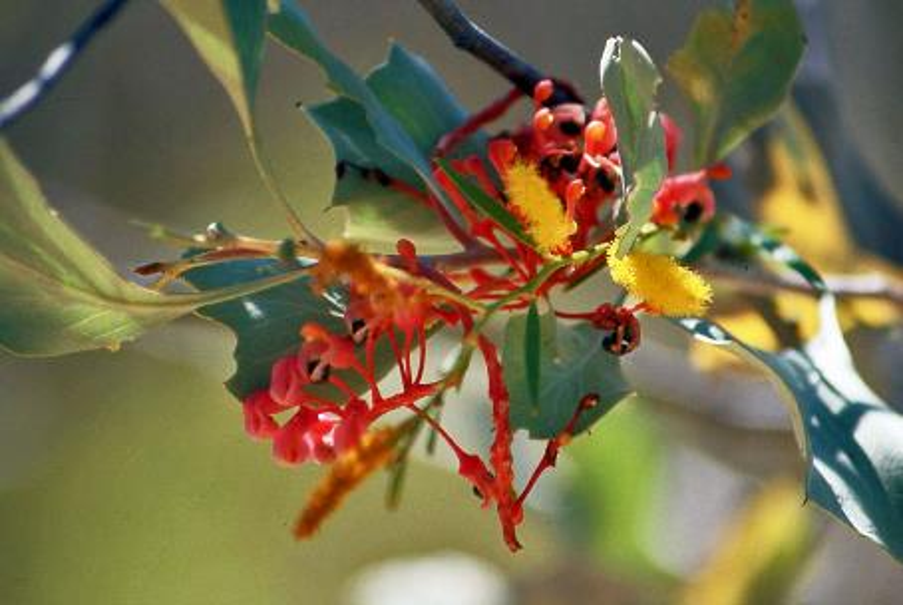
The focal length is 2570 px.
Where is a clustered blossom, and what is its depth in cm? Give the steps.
Location: (468, 293)
Opposite edges: (281, 460), (675, 126)
Size in pixels = sqrt((675 - 281)**2 + (460 - 126)**2) = 517 px
Physical size ~ 9.1 cm
Distance from the camera = focal length * physical size / size in pixels = 2570 * 9.1 / 517 = 45.2 cm
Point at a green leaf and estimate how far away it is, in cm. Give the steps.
Location: (635, 128)
Opposite edges: (627, 38), (629, 249)
Size in pixels = sqrt((629 - 627)**2 + (249 - 38)**2) = 211 px
Physical size ~ 3.5 cm
Distance from the camera = focal length * physical size / size in pixels = 2570 * 3.5 / 211 = 42.6 cm
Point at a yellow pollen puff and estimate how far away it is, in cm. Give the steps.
Location: (661, 283)
Opposite edges: (609, 259), (707, 303)
Size in pixels = sqrt((707 - 609)**2 + (303 - 259)**2) = 107 px
Physical size ~ 1.8 cm
Distance from the camera = focal length * physical size / size in pixels = 2570 * 1.8 / 107 = 43.2 cm
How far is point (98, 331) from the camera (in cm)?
44.0
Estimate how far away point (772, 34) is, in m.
0.50
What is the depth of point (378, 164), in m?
0.49
